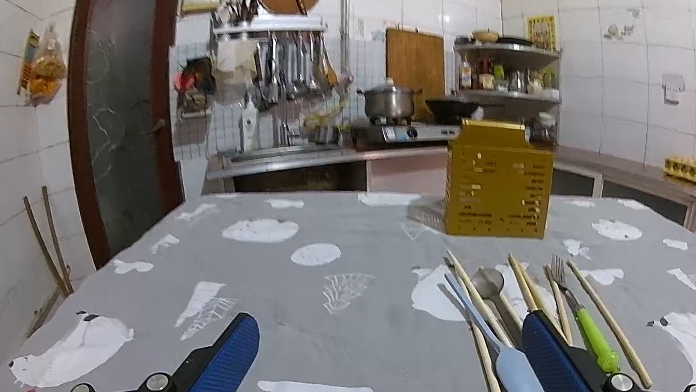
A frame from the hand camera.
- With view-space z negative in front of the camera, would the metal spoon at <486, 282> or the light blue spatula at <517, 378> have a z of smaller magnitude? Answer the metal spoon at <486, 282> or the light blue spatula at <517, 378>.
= the light blue spatula
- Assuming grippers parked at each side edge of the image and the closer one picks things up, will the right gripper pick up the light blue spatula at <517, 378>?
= yes
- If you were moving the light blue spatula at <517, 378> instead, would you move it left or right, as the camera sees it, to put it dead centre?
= left
